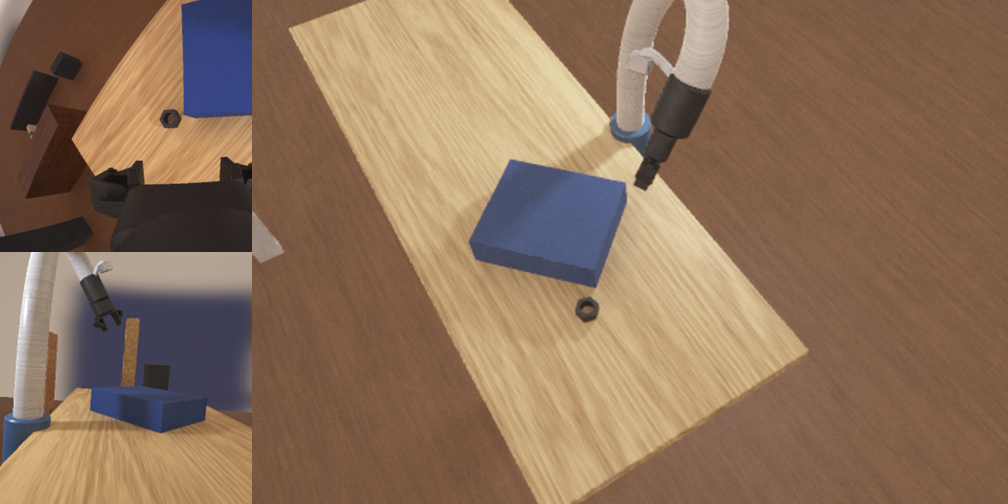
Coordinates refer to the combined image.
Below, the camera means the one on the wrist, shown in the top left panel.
- closer to camera (the spot at <177, 182> vs the box at <239, 56>): box at <239, 56>
- farther from camera (the spot at <107, 41> vs the nut at <166, 116>): spot at <107, 41>
- camera depth of the spot at <221, 151> (centimeters): 36.8
- the spot at <127, 70> z-depth (centimeters): 52.9
